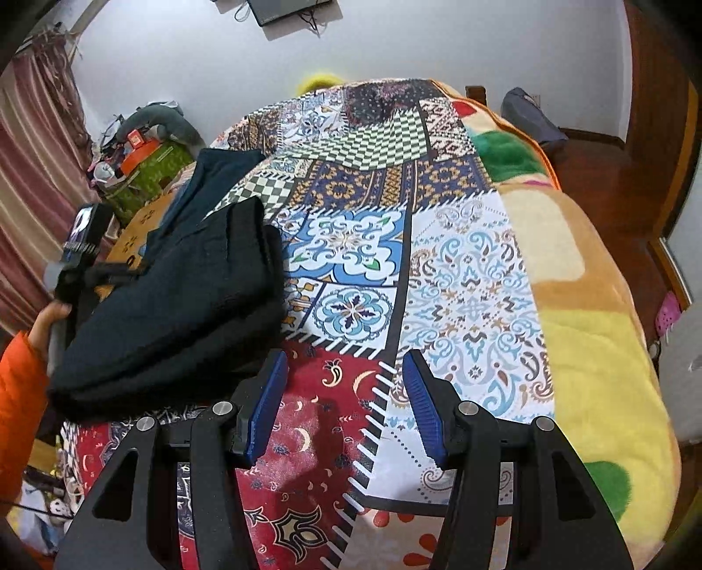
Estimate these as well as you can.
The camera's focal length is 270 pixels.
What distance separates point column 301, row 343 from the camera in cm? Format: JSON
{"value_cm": 19.4}

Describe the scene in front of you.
You are looking along a bed covered with a patchwork-patterned cloth, with a colourful blanket showing beside it on the right. Dark folded fabric lies on the left of the bed, where a person in an orange sleeve is holding a device. Your two gripper fingers with blue pads are at the bottom of the view, and a plain pale wall is in the background.

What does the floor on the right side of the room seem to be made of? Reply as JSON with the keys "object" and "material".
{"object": "floor", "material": "wood"}

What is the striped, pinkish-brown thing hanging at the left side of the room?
It looks like a curtain.

